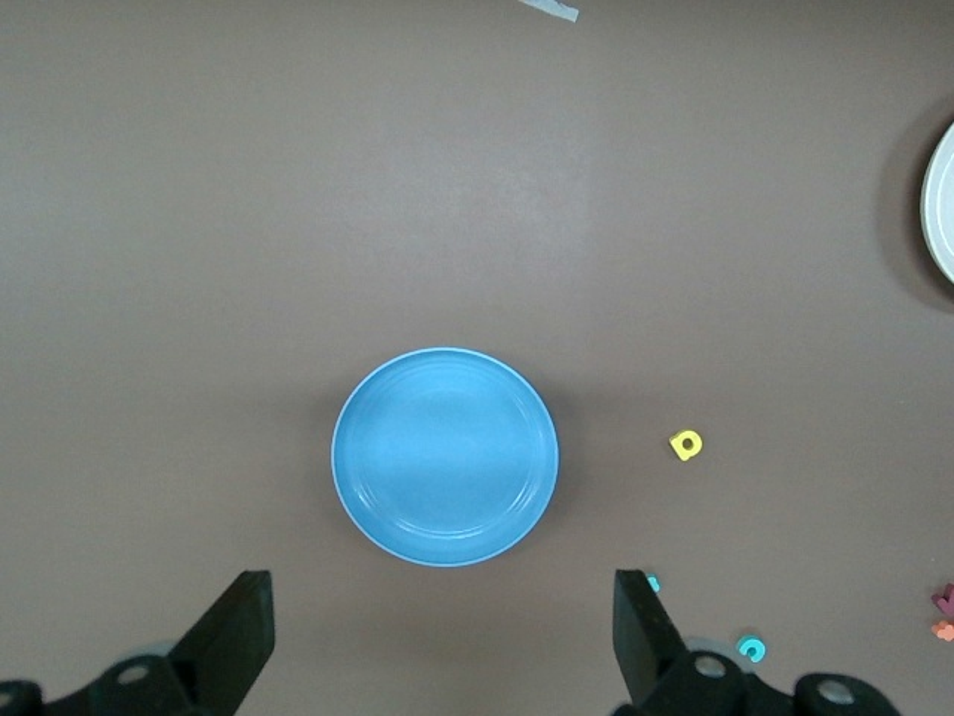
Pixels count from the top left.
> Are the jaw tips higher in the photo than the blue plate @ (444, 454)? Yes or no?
No.
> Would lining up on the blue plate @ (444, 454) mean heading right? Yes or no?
No
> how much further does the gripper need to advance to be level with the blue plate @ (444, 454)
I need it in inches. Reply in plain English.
Looking down the gripper's axis, the fingertips are behind the blue plate @ (444, 454) by 14.1 in.
